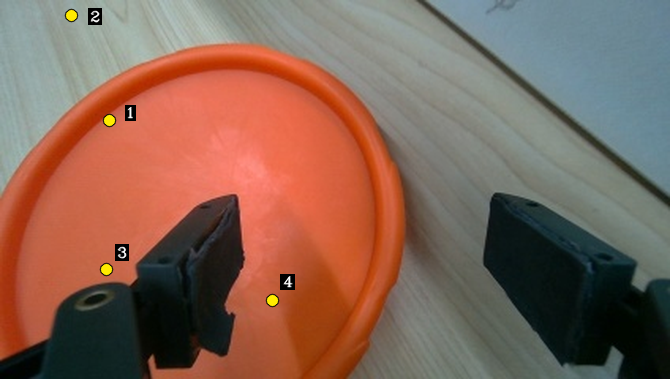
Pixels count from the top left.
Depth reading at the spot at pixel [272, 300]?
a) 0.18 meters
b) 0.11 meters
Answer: b
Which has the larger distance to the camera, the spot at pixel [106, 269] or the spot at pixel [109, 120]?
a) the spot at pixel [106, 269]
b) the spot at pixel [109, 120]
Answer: b
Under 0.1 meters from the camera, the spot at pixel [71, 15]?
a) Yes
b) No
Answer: b
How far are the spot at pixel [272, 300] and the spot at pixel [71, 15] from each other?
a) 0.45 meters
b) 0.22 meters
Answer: b
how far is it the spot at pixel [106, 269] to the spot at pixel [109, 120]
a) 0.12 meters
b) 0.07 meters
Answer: b
